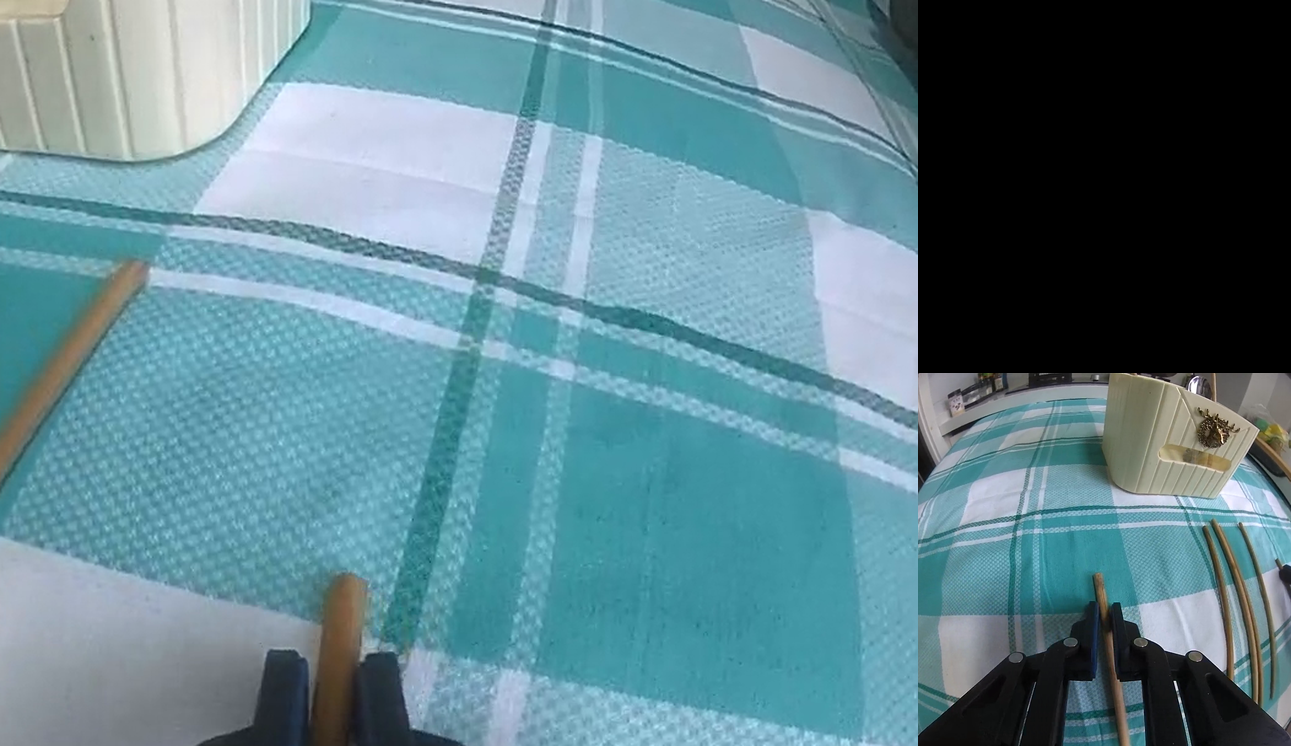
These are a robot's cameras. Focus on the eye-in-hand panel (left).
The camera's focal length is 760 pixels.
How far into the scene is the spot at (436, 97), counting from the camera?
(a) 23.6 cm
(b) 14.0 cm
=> a
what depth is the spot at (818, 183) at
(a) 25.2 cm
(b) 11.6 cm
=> a
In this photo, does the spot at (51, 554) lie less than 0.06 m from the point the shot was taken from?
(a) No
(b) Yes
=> a
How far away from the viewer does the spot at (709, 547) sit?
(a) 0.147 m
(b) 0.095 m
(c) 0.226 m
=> a
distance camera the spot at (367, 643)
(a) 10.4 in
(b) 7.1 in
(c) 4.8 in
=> c
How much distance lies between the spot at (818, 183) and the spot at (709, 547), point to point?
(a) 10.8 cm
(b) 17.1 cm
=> b
